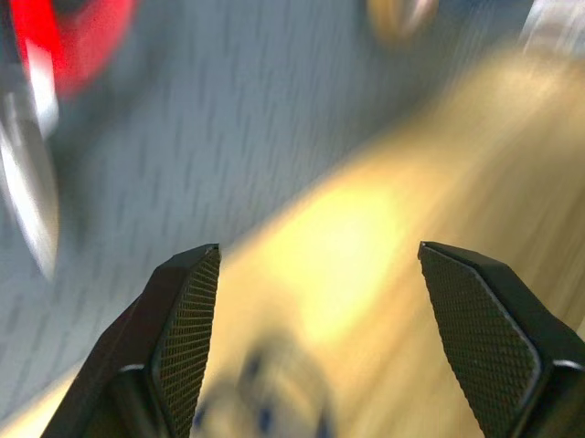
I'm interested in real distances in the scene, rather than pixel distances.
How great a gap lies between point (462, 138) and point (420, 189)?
0.103 m

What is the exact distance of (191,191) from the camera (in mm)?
235

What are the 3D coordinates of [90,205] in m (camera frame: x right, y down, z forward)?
(-0.108, -0.008, 0.190)

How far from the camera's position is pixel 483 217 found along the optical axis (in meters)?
0.318

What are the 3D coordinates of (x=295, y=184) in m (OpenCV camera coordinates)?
(0.003, -0.032, 0.315)

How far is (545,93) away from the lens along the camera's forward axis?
0.445 metres

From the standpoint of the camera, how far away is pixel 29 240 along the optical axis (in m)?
0.175

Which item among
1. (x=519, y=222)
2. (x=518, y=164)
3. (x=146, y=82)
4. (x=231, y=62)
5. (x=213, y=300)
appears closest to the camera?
(x=213, y=300)

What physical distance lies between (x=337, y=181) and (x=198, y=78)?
0.184 metres

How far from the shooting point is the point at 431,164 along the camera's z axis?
1.201 ft

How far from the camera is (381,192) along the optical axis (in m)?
0.342

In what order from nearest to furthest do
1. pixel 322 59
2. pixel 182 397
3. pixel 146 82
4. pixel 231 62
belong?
pixel 182 397
pixel 146 82
pixel 231 62
pixel 322 59

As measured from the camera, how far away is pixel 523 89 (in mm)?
453

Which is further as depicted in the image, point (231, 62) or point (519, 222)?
point (519, 222)

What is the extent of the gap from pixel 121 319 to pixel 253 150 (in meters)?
0.201

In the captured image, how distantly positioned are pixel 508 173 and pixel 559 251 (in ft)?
0.317

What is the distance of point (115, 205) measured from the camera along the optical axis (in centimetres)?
20.1

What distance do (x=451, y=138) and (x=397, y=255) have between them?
0.180 meters

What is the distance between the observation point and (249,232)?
302mm

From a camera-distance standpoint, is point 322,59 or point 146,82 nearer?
point 146,82

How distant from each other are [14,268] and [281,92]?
18.7 cm

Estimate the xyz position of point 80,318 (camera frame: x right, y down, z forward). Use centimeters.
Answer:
(-13.5, 6.2, 22.7)

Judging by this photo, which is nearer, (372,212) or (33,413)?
(33,413)
